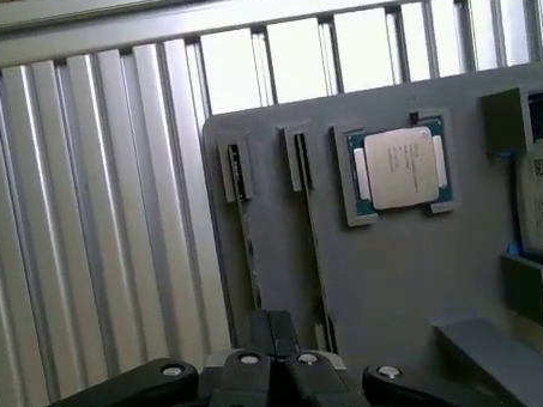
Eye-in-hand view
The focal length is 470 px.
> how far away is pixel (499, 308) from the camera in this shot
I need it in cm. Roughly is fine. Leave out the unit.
29
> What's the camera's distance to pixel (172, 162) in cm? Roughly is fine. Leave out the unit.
28
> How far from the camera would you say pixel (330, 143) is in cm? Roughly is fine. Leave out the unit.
28
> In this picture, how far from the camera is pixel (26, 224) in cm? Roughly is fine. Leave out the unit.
28
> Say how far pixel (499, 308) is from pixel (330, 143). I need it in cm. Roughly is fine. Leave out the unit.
14
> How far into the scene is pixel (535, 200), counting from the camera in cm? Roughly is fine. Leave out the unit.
27
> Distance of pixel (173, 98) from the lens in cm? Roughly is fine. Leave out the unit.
28
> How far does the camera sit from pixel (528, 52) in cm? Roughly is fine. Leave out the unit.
29
